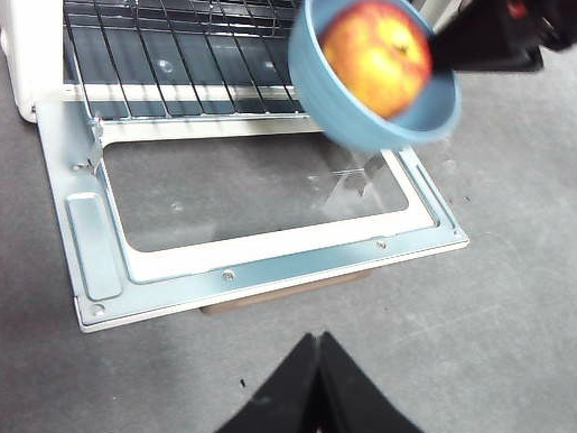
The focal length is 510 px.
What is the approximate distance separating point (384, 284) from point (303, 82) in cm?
17.7

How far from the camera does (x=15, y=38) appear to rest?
0.988 ft

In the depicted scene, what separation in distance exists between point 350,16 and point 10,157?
0.250 m

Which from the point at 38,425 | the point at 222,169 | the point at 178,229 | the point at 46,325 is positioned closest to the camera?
the point at 38,425

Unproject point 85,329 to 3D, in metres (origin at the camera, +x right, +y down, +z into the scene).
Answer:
(-0.107, 0.060, 0.276)

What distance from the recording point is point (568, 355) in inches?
17.10

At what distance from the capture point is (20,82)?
0.326 metres

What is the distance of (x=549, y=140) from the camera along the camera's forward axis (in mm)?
629

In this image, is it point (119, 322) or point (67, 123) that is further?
point (67, 123)

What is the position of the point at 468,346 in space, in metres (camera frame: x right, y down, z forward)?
(0.146, 0.105, 0.402)

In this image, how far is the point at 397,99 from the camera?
0.340m

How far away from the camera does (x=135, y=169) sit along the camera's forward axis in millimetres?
393

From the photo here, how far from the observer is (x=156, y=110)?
1.262ft

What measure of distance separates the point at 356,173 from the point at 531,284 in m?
0.196

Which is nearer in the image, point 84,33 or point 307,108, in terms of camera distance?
point 307,108

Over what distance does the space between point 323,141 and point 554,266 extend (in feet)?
0.859

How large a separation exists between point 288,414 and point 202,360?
0.255 metres

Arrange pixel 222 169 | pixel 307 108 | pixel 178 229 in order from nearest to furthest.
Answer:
pixel 307 108, pixel 178 229, pixel 222 169

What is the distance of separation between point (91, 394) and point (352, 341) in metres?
0.175

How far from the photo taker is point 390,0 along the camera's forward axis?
36.1 centimetres

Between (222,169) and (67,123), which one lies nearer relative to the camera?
(67,123)

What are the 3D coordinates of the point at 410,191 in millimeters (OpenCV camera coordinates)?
(108, -22, 445)

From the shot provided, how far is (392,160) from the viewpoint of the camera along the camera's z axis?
0.465 metres
